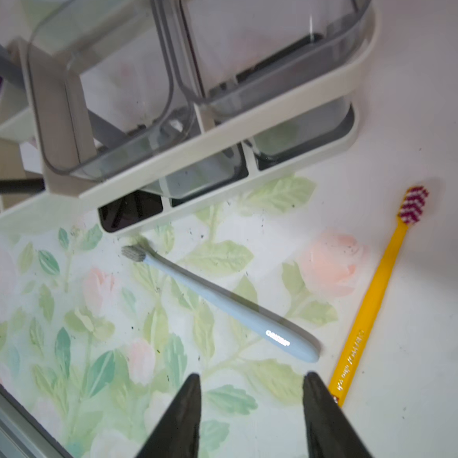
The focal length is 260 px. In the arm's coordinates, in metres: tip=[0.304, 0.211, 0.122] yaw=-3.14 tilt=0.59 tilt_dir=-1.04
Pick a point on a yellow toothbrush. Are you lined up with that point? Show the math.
Yellow toothbrush: at (411, 209)
Going straight down, the gripper lands at: (300, 310)
Gap right in the picture: about 0.072 m
Gap up in the picture: about 0.069 m
Picture right, in the arm's axes = (cos(yaw), sin(yaw)) = (cos(-3.14), sin(-3.14)) = (-1.000, -0.002)
Picture up, in the arm's axes = (-sin(yaw), cos(yaw)) = (0.002, -1.000)
Move = gap right * picture right + gap up * picture up = 0.072 * (-1.000, -0.002) + 0.069 * (0.002, -1.000) = (-0.072, -0.069) m
New position = tip + move = (0.304, 0.211) + (-0.072, -0.069) = (0.232, 0.142) m
Distance to move = sqrt((-0.072)^2 + (-0.069)^2) = 0.100 m
Lined up (within 0.02 m)? 0.100 >= 0.02, so no
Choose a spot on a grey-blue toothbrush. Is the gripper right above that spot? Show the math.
Grey-blue toothbrush: at (254, 320)
Going straight down, the gripper lands at: (300, 310)
Gap right in the picture: about -0.036 m
Gap up in the picture: about -0.010 m
Picture right, in the arm's axes = (cos(yaw), sin(yaw)) = (cos(-3.14), sin(-3.14)) = (-1.000, -0.002)
Picture up, in the arm's axes = (-sin(yaw), cos(yaw)) = (0.002, -1.000)
Move = gap right * picture right + gap up * picture up = -0.036 * (-1.000, -0.002) + (-0.010) * (0.002, -1.000) = (0.036, 0.010) m
New position = tip + move = (0.304, 0.211) + (0.036, 0.010) = (0.340, 0.221) m
Distance to move = sqrt(0.036^2 + 0.010^2) = 0.037 m
Lined up (within 0.02 m)? 0.037 >= 0.02, so no
